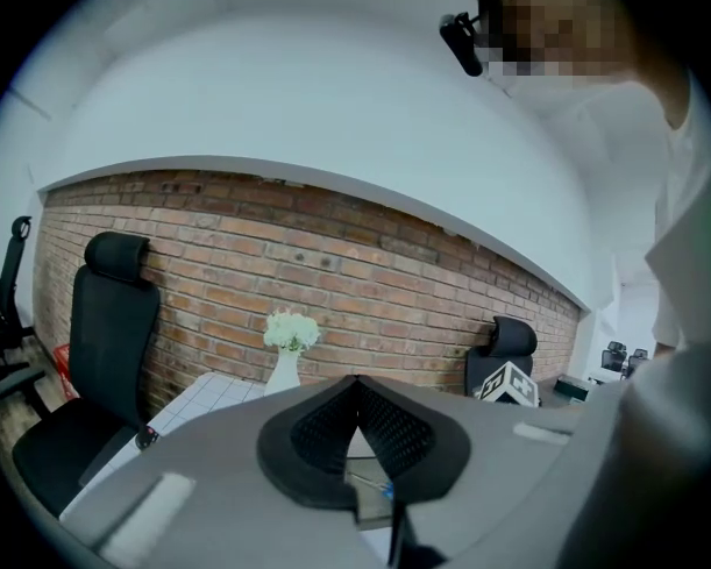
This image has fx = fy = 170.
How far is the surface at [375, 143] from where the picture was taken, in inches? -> 17.4 in
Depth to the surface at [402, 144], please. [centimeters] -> 46.0 cm
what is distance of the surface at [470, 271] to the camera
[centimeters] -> 67.0 cm
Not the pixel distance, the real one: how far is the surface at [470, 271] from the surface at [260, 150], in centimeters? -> 86.3 cm
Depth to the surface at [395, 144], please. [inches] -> 17.9 in
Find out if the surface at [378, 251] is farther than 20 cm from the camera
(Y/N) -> Y
